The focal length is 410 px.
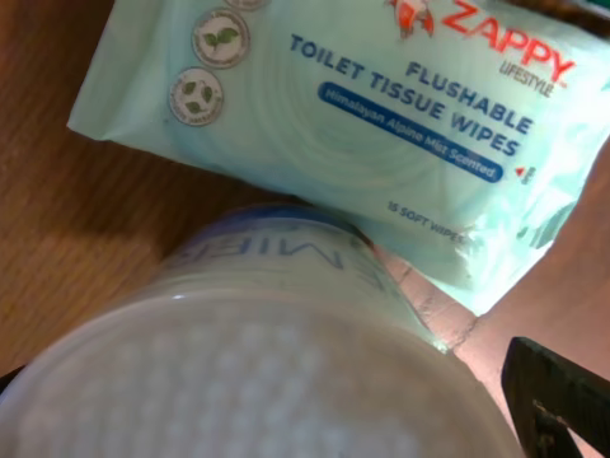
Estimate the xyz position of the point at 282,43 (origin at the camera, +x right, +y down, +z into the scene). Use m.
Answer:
(-0.005, -0.045, 0.099)

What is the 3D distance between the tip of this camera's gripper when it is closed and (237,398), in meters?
0.041

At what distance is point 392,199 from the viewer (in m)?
0.107

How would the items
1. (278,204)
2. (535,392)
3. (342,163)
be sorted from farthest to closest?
(278,204) > (342,163) > (535,392)

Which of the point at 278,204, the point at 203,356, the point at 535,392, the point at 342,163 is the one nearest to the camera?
the point at 203,356

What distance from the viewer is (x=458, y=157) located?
0.102 metres

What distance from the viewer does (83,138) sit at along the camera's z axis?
12.4 cm

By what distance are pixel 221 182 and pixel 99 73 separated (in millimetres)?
45

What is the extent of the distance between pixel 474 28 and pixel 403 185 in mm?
40

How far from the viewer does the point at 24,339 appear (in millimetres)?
138

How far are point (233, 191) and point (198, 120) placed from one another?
30mm

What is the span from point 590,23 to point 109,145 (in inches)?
5.32

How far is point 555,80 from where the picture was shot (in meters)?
0.101

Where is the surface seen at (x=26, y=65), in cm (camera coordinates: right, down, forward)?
(-8.4, -4.9, 11.9)

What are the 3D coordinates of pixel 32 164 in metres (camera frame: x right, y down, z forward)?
(-0.086, -0.020, 0.126)

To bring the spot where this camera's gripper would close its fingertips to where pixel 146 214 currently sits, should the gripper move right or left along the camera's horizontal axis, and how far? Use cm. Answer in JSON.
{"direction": "left", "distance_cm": 4.7}

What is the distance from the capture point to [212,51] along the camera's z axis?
10.0 cm

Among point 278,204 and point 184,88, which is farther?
point 278,204

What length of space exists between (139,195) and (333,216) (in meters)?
0.062

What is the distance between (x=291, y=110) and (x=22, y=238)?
9.9 centimetres

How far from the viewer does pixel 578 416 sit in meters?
0.073

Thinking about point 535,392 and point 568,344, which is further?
point 568,344

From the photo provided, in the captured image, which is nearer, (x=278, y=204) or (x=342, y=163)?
(x=342, y=163)

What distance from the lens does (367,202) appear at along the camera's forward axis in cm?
10.8

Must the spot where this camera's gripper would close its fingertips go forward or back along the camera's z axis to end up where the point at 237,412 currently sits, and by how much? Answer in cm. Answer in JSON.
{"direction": "back", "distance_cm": 3.9}

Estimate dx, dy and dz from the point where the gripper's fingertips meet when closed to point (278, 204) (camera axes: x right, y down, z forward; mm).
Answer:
(-4, -42, 32)

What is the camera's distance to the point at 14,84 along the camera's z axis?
121 mm
